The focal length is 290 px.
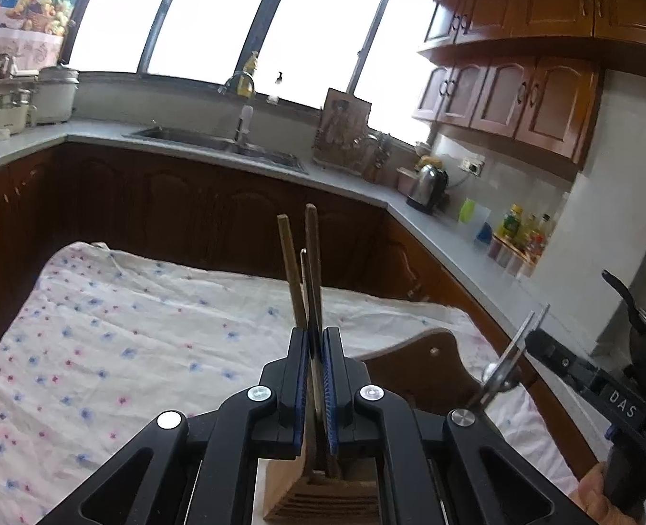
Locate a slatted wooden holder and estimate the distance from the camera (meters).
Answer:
(320, 498), 0.135 meters

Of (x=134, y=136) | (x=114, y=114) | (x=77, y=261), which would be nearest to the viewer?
(x=77, y=261)

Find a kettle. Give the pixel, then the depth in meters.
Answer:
[428,182], 1.267 meters

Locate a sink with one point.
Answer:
[215,144]

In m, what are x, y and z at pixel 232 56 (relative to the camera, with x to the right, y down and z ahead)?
(-0.528, -1.224, 1.365)

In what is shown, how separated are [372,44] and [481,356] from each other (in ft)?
6.079

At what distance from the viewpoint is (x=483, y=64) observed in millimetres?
1023

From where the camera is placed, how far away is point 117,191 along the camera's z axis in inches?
37.23

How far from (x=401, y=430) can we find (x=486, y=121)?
4.424 ft

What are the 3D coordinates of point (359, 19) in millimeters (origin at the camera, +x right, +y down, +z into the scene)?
(246, -1539, 1378)

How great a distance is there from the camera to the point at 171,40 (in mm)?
1217

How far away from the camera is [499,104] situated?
3.117 feet

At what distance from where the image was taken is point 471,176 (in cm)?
146.7

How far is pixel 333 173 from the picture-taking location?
1417 mm

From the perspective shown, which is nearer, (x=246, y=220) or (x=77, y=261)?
(x=77, y=261)

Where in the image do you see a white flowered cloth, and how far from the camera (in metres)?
(119, 340), 0.266 metres

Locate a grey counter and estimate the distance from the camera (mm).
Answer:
[444,249], 867 mm

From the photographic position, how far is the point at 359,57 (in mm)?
1508

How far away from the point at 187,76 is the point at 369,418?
191.7 cm

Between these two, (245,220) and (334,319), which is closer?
(334,319)

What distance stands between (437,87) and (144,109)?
1.690 m

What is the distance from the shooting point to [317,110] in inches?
59.28
